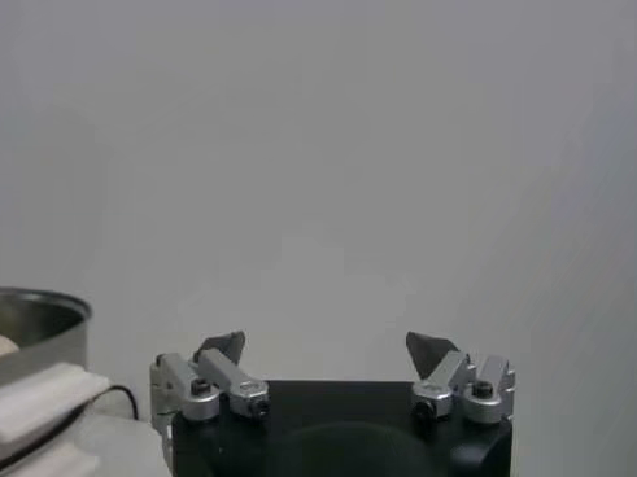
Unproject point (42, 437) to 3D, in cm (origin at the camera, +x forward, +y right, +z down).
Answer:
(29.2, -19.6, 14.1)

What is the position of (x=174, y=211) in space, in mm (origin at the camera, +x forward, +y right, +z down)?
(592, -203, -37)

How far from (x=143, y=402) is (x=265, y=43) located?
1.761 ft

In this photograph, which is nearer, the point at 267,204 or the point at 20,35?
the point at 267,204

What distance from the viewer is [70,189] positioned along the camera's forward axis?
0.63m

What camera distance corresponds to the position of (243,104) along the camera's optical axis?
1.836 ft

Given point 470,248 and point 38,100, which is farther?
point 38,100

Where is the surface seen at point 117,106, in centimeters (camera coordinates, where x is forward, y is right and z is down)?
(60.6, -29.3, -19.1)

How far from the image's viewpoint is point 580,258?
1.549ft

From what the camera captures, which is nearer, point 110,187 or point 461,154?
point 461,154

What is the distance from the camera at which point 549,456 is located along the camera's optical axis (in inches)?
19.67

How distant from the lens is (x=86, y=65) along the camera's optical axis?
617mm

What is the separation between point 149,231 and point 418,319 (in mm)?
389

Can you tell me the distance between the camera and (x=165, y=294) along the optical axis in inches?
23.68

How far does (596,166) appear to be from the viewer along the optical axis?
462mm

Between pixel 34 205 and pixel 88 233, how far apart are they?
110mm

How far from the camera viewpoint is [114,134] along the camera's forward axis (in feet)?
2.00

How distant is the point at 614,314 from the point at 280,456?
18.91 inches

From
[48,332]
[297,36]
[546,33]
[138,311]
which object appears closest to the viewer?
[48,332]

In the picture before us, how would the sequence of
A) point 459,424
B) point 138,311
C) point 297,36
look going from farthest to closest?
point 138,311, point 297,36, point 459,424

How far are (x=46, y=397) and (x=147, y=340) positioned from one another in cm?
36.1

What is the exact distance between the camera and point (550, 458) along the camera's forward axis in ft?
1.64

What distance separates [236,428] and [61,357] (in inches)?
9.15
